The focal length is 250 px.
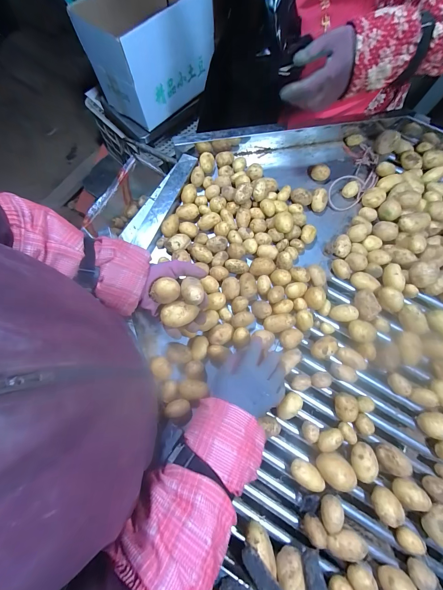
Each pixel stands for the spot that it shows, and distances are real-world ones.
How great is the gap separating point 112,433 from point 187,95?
117.8 centimetres

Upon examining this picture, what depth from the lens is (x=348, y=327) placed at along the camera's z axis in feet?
1.591

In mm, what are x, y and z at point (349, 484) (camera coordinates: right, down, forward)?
(205, 305, 404)

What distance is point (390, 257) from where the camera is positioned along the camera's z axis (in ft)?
1.699

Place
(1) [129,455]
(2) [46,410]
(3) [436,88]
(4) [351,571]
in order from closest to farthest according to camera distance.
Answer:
(2) [46,410] < (1) [129,455] < (4) [351,571] < (3) [436,88]

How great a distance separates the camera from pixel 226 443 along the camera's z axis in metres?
0.310

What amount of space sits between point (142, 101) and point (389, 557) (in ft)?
4.343

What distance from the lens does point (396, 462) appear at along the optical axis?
0.416 m

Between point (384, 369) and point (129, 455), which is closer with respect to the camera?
point (129, 455)

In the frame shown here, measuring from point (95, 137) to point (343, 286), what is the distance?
160.0cm

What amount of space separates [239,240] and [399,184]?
0.379m

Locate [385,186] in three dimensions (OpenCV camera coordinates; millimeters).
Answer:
(369, -246, 568)

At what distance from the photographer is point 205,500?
276 millimetres

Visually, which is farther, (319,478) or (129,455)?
(319,478)

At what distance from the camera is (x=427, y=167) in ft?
1.919

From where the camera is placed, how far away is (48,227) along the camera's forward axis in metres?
0.340

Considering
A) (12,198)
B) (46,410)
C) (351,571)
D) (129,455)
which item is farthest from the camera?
(351,571)

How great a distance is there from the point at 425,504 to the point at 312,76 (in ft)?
2.355

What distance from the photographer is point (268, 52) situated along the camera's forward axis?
0.493 m

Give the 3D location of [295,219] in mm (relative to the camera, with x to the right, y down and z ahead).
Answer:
(159, -160, 537)

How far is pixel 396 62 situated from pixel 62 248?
594 mm

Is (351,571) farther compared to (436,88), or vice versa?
(436,88)

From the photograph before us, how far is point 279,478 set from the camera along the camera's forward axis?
44.5 centimetres
